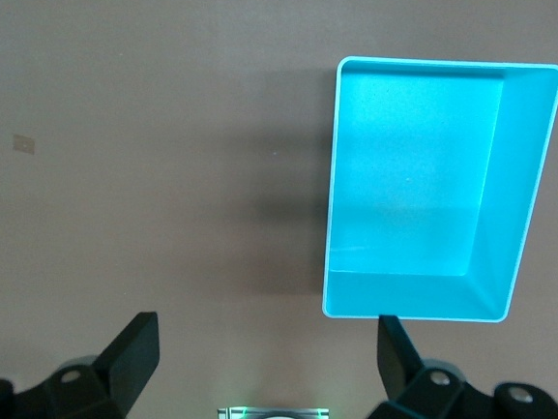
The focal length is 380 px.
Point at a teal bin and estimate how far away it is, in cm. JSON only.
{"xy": [441, 142], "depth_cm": 51.3}
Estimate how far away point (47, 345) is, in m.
0.622
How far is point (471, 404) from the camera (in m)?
0.101
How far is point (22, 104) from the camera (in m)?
0.503
